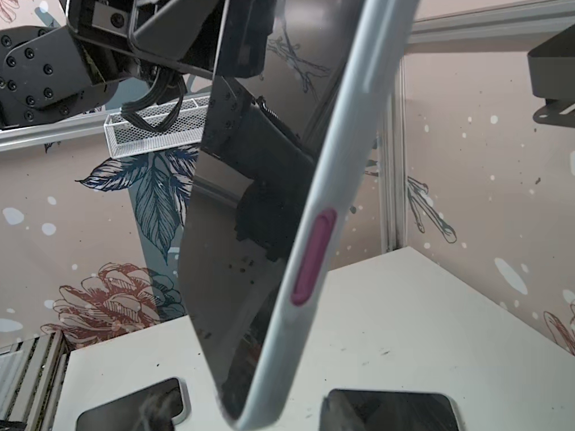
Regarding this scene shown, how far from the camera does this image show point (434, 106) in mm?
720

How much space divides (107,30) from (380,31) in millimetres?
138

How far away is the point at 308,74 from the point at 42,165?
27.44 inches

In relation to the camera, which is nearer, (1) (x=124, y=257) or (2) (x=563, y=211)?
(2) (x=563, y=211)

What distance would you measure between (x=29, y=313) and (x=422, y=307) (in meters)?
0.713

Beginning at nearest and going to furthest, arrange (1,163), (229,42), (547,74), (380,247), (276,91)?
(276,91) < (229,42) < (547,74) < (1,163) < (380,247)

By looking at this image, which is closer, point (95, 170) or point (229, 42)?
point (229, 42)

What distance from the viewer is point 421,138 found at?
0.772m

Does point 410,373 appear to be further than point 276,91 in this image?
Yes

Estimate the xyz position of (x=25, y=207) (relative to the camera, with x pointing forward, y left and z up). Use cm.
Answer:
(63.3, 46.5, 1.3)

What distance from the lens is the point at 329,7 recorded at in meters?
0.073

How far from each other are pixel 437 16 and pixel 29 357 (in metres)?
0.882

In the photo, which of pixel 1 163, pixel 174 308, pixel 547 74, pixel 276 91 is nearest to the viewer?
pixel 276 91

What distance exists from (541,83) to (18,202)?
2.462 feet

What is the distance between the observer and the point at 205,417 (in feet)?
1.722

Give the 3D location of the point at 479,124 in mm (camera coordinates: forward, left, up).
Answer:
(646, -302, 139)

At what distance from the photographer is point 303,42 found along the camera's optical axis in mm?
81

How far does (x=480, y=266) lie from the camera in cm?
71.3

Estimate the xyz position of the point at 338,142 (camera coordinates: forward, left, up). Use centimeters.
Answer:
(7.0, -0.9, 1.3)

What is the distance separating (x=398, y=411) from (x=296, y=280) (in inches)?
19.17

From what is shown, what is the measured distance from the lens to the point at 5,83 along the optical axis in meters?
0.218

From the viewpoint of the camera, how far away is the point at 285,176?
0.083 meters

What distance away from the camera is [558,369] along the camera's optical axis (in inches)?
21.65
